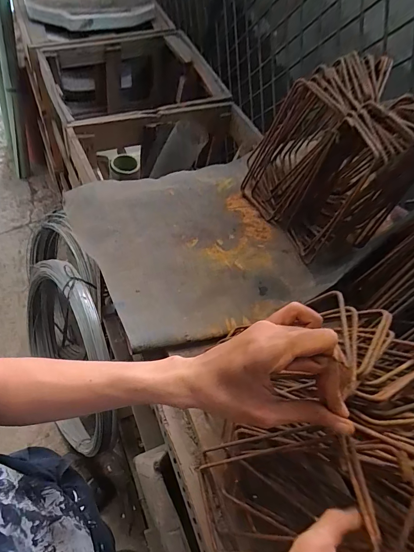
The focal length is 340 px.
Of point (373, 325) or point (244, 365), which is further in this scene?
point (373, 325)

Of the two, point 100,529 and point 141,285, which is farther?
point 141,285

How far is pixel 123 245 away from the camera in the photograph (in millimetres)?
579

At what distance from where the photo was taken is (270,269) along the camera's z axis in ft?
2.063

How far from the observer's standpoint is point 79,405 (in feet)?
0.967

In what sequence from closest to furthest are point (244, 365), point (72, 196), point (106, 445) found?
point (244, 365), point (72, 196), point (106, 445)

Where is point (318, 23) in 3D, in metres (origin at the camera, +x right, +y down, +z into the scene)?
(0.271, -0.653, 1.212)

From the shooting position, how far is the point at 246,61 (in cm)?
156.2

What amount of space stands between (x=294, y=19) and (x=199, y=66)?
47.0 cm

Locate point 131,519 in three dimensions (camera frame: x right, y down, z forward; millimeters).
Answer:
(-277, 917, 1073)

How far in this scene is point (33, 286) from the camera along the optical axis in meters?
1.165

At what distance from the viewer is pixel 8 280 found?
63.34 inches

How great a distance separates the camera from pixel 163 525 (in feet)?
1.481

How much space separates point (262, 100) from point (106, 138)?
0.578 meters

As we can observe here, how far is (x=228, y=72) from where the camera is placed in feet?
5.341

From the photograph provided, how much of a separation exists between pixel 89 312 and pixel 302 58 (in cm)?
100.9

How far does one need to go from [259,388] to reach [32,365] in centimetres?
21.9

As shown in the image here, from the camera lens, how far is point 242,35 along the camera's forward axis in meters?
1.549

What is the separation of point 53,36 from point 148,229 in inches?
53.34

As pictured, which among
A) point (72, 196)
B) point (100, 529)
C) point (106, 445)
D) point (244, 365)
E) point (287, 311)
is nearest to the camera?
point (244, 365)

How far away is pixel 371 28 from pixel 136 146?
67.9 cm

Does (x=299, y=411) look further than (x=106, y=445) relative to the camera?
No

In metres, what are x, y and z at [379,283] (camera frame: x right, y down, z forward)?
(0.245, 0.029, 0.585)
